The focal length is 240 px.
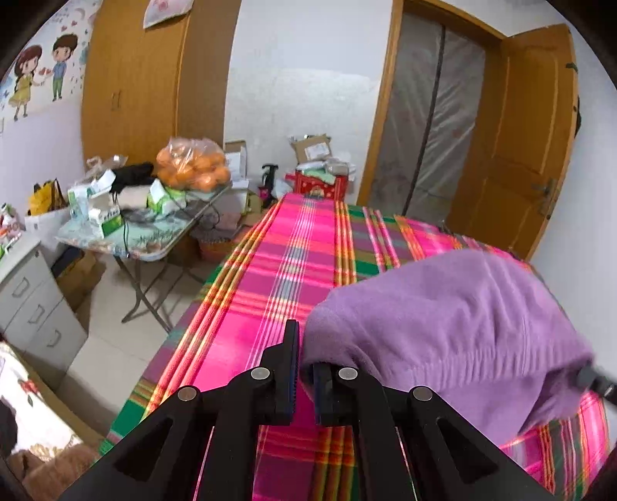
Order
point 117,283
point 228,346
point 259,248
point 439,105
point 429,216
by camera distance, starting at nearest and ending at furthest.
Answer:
point 228,346 < point 259,248 < point 117,283 < point 439,105 < point 429,216

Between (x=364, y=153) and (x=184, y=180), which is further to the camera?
(x=364, y=153)

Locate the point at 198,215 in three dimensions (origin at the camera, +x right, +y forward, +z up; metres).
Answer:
(-0.340, 0.679, 0.156)

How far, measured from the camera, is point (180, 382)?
0.548ft

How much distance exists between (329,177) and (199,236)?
0.770 meters

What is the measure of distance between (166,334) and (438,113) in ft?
7.225

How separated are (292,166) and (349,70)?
28.99 inches

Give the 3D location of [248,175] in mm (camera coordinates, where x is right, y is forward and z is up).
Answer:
(-394, 1485, 598)

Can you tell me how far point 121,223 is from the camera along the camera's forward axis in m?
0.560

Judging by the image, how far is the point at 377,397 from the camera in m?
0.063

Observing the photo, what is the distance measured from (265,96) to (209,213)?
2.650 feet

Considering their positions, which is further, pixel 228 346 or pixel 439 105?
pixel 439 105

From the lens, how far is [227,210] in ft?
4.324

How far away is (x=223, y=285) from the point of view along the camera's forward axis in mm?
269

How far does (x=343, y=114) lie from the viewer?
1.213 meters

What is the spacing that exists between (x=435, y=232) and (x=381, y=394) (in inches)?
20.53

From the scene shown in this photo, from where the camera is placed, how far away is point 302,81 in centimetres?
111.1

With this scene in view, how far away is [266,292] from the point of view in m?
0.272

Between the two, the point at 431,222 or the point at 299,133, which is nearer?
the point at 299,133

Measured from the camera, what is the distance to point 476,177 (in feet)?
4.249

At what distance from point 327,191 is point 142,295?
1.046 meters

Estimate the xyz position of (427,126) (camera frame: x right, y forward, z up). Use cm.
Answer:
(88.9, 138.0, 103.0)

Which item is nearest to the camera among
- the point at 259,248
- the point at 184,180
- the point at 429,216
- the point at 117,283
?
the point at 259,248
